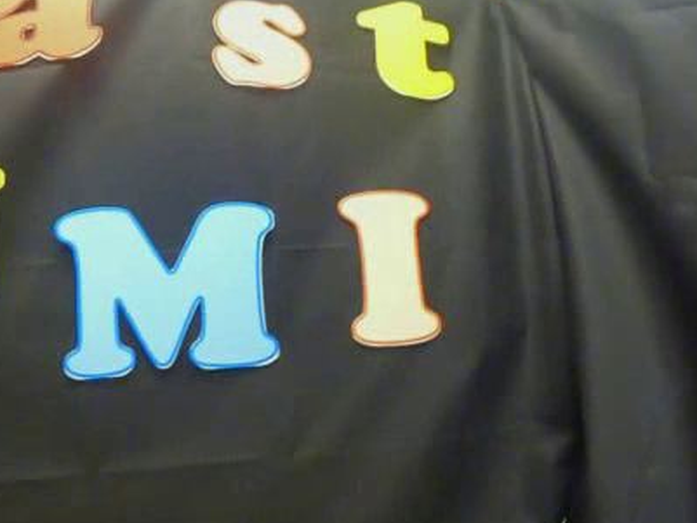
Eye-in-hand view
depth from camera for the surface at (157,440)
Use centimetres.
81.1 cm.

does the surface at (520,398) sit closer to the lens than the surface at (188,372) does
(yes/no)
No.

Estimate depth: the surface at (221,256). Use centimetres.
89.3 cm.

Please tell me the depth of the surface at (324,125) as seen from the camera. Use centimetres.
98.9 cm.

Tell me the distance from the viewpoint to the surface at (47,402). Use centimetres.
74.5 cm.

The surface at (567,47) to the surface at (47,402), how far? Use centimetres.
122.1 cm.

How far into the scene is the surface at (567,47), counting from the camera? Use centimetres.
101.1 cm.

